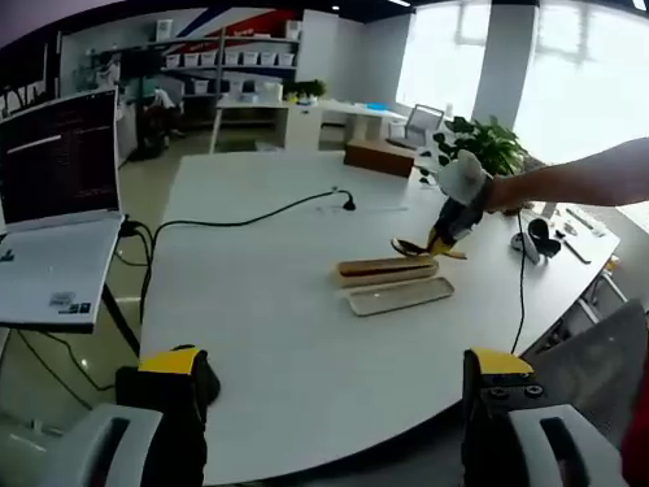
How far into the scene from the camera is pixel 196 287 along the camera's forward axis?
1.569ft

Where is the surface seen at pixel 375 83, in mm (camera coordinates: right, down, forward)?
(947, -3066, 4592)

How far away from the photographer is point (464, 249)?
27.28 inches

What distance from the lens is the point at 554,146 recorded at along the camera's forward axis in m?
1.77

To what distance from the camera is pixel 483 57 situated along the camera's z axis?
2.23m

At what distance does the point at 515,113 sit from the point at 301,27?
4527 mm

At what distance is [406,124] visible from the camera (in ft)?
10.57

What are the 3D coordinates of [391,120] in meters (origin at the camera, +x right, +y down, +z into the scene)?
(0.869, -1.629, 3.305)

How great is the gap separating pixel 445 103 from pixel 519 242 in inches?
127.63

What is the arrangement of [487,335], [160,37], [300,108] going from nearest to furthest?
1. [487,335]
2. [300,108]
3. [160,37]

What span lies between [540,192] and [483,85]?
302.3 cm

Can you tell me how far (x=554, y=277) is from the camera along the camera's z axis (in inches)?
24.20

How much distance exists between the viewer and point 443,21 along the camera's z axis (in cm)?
273.5

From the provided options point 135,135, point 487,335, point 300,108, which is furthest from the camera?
point 135,135

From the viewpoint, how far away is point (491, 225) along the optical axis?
847mm

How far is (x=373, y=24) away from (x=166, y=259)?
605.0 cm

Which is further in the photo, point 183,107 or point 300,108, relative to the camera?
point 183,107

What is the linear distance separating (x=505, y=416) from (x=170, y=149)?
4.53 metres

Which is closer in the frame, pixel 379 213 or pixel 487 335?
pixel 487 335

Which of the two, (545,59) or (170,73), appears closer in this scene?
(545,59)

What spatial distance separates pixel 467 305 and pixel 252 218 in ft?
1.84

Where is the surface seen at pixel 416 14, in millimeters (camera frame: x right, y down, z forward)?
(1449, -3782, 3199)

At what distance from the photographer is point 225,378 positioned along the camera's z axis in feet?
1.12
